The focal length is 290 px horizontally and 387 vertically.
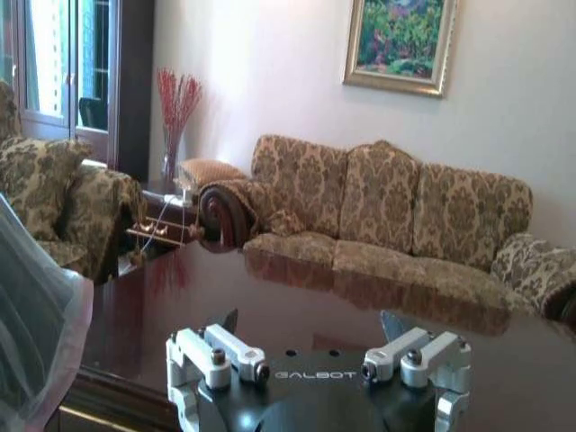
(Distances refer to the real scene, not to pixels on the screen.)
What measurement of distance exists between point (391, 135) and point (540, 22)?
1211 millimetres

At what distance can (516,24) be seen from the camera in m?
2.211

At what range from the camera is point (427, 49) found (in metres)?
2.326

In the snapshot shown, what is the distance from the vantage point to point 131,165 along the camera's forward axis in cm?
268.6

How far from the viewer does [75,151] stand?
1.354 meters

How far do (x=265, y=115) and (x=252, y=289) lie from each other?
185.6cm

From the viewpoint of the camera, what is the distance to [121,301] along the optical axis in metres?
0.789

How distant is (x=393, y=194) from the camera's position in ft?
7.155

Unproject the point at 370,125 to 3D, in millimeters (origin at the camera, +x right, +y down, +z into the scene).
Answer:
(672, -604, 2468)

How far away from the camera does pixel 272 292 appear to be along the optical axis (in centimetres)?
100.7

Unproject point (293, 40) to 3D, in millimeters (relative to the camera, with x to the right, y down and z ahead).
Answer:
(26, -1173, 2535)

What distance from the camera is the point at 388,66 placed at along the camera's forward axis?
7.859 ft

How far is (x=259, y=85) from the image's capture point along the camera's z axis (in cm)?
262.1

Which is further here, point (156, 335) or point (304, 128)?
point (304, 128)

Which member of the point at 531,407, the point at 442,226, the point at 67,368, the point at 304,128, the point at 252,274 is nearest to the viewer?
the point at 67,368

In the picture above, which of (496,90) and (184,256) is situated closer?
(184,256)

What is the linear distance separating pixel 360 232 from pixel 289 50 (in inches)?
52.92

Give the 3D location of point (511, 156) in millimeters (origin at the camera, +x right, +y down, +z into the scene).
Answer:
(1737, -381, 2280)

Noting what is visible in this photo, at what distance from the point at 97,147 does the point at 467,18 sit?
3100 mm

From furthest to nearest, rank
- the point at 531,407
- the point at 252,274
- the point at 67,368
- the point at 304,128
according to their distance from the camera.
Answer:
the point at 304,128 > the point at 252,274 > the point at 531,407 > the point at 67,368

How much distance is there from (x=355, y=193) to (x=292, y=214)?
519 millimetres

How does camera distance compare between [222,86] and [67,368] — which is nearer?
[67,368]

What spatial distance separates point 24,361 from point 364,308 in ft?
2.862
